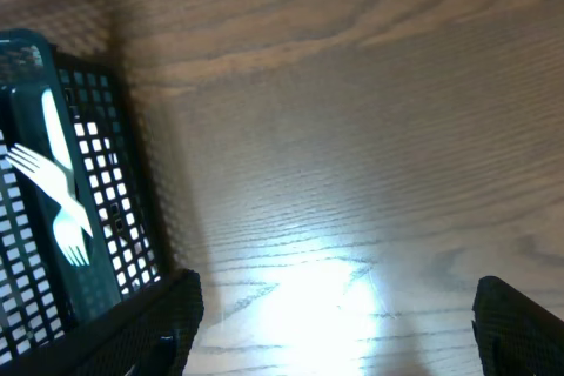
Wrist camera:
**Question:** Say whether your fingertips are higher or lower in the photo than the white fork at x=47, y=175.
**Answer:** lower

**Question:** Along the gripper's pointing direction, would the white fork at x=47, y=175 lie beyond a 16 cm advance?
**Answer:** yes

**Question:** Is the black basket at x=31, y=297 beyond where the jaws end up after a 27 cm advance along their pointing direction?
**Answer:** no

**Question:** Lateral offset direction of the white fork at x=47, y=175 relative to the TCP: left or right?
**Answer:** left

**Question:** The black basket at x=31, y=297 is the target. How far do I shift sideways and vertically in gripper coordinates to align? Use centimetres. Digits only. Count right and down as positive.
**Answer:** [-25.7, 16.5]

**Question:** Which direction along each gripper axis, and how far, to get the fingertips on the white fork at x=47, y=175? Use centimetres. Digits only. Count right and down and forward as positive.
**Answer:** [-24.6, 7.2, 21.4]

